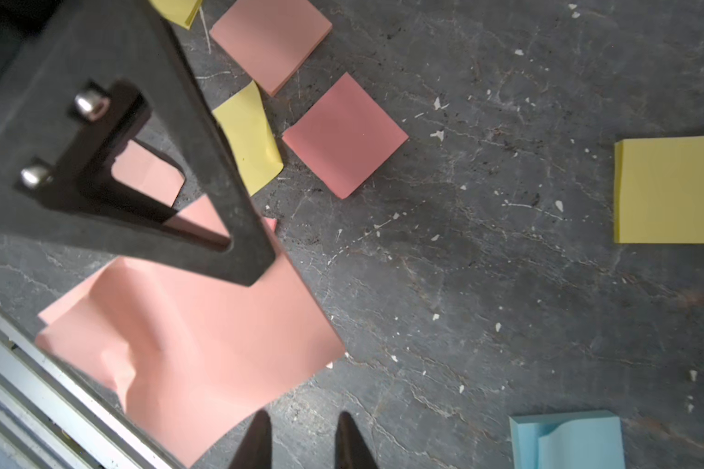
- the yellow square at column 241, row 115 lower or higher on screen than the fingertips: higher
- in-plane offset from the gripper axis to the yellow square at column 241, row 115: left 6.0 cm, up 6.3 cm
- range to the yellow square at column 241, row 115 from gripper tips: 24.4 cm
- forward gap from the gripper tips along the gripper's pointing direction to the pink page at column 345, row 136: 21.4 cm
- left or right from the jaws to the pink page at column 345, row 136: right
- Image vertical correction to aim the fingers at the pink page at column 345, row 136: up
